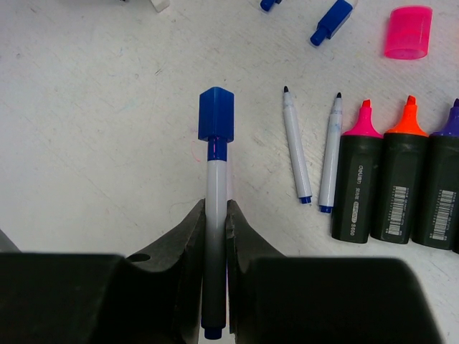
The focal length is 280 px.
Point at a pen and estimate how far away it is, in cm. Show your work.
Pixel: (294, 137)
Endpoints: (284, 88), (306, 203)
Size in the image = sqrt((306 - 284)^2 + (203 - 88)^2) = 117 px
Real size ≈ 8.7 cm
Depth = focal length * real size / size in the image = 280 * 8.7 / 117 = 20.8 cm
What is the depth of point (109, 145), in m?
0.240
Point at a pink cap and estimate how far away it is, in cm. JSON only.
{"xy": [409, 32], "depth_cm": 18.8}
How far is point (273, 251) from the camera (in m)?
0.086
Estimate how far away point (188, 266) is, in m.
0.077
